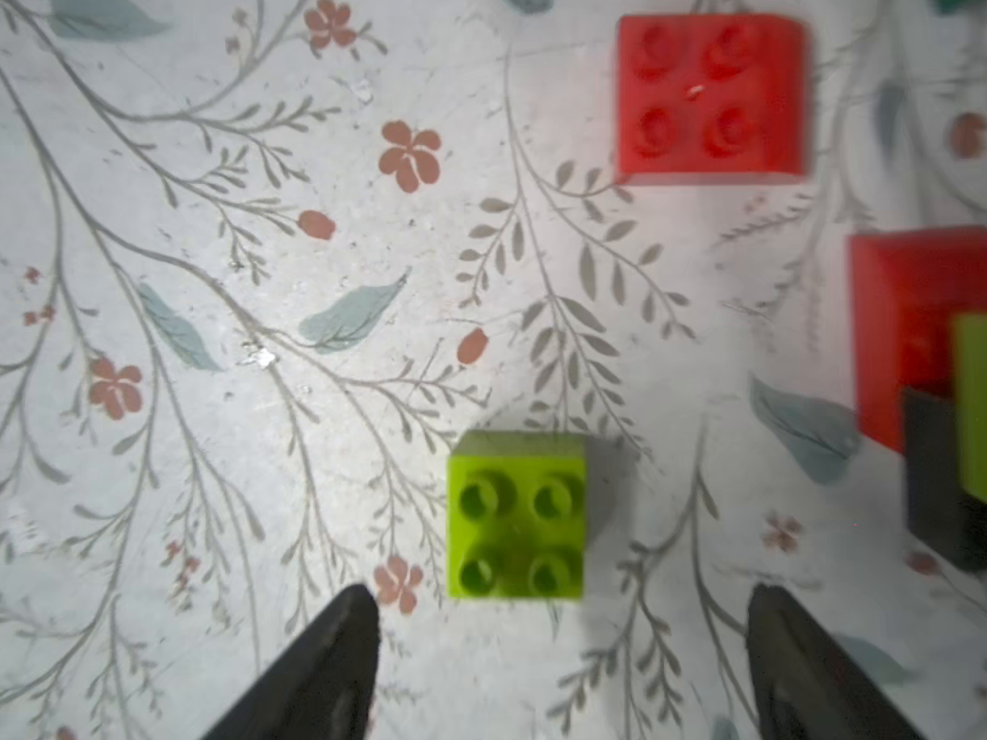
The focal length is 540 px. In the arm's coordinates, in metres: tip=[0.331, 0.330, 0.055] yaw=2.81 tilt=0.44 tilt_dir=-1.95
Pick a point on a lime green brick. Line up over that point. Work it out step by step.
Lime green brick: at (515, 475)
Going straight down, the gripper lands at: (569, 546)
Error right in the image: about -0.012 m
Error up in the image: about 0.015 m
Image right, in the arm's axes = (cos(yaw), sin(yaw)) = (cos(2.81), sin(2.81)) = (-0.946, 0.326)
Image up, in the arm's axes = (-sin(yaw), cos(yaw)) = (-0.326, -0.946)
Move = error right * image right + error up * image up = -0.012 * (-0.946, 0.326) + 0.015 * (-0.326, -0.946) = (0.006, -0.018) m
Goal = tip + move = (0.331, 0.330) + (0.006, -0.018) = (0.337, 0.312) m
Distance to move = sqrt(0.006^2 + (-0.018)^2) = 0.019 m
Lined up already (within 0.02 m)? 0.019 < 0.02, so yes
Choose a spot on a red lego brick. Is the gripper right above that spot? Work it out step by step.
Red lego brick: at (708, 72)
Going straight down, the gripper lands at: (569, 546)
Error right in the image: about 0.029 m
Error up in the image: about 0.099 m
Image right, in the arm's axes = (cos(yaw), sin(yaw)) = (cos(2.81), sin(2.81)) = (-0.946, 0.326)
Image up, in the arm's axes = (-sin(yaw), cos(yaw)) = (-0.326, -0.946)
Move = error right * image right + error up * image up = 0.029 * (-0.946, 0.326) + 0.099 * (-0.326, -0.946) = (-0.060, -0.084) m
Goal = tip + move = (0.331, 0.330) + (-0.060, -0.084) = (0.271, 0.246) m
Distance to move = sqrt((-0.060)^2 + (-0.084)^2) = 0.103 m
Lined up (within 0.02 m)? 0.103 >= 0.02, so no
